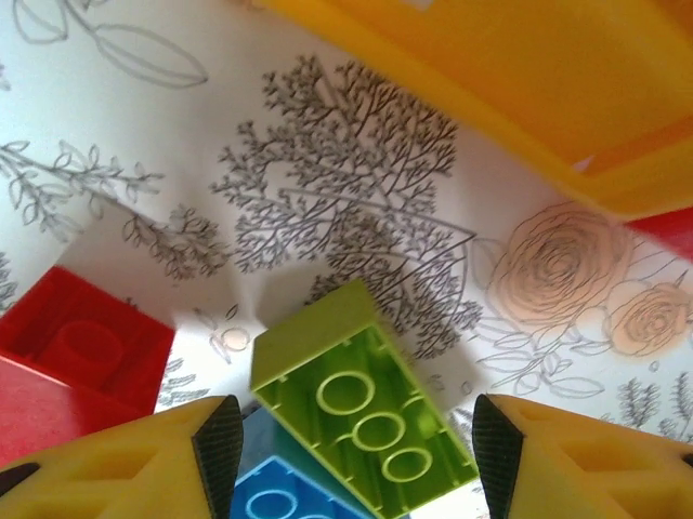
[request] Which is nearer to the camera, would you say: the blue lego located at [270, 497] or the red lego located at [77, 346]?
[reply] the red lego
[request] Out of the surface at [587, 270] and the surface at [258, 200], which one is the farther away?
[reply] the surface at [587, 270]
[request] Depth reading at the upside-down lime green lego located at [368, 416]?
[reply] 0.100 meters
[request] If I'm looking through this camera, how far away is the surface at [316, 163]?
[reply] 0.094 meters
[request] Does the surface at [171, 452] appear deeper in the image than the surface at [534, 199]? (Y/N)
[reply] N
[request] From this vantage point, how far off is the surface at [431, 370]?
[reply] 0.126 meters
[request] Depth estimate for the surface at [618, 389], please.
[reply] 0.142 meters
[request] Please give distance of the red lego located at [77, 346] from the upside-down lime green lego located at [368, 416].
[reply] 0.064 meters
